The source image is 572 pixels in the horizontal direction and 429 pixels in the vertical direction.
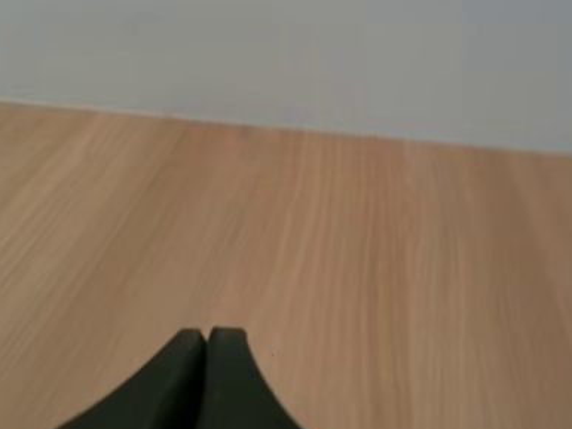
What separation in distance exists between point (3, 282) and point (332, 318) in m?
0.185

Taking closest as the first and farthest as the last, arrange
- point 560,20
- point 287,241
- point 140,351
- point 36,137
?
1. point 140,351
2. point 287,241
3. point 560,20
4. point 36,137

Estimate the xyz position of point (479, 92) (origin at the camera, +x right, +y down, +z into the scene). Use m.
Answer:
(0.149, -0.094, 0.443)

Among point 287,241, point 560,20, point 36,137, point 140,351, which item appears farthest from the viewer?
point 36,137

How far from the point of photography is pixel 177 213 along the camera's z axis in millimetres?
382

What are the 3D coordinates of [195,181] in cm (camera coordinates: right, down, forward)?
(-6.5, -2.4, 41.4)

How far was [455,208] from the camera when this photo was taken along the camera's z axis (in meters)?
0.398

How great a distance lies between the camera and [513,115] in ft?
1.480

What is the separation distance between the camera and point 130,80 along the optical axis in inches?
19.03

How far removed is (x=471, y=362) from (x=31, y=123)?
0.386m

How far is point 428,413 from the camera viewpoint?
26.6 cm

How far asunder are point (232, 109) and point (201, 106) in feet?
0.089

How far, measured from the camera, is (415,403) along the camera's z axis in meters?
0.270

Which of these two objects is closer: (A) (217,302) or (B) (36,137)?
(A) (217,302)

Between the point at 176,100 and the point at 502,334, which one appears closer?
the point at 502,334

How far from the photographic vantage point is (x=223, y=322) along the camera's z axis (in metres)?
0.305

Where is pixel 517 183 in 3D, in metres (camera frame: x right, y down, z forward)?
(0.172, -0.023, 0.428)

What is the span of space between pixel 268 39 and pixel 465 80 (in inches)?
6.11

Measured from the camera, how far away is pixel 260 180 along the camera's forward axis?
1.368 feet

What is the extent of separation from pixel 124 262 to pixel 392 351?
0.162m

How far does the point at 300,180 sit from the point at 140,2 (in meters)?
0.188

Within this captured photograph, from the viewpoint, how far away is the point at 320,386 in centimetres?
27.5

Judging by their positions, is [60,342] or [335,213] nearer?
[60,342]
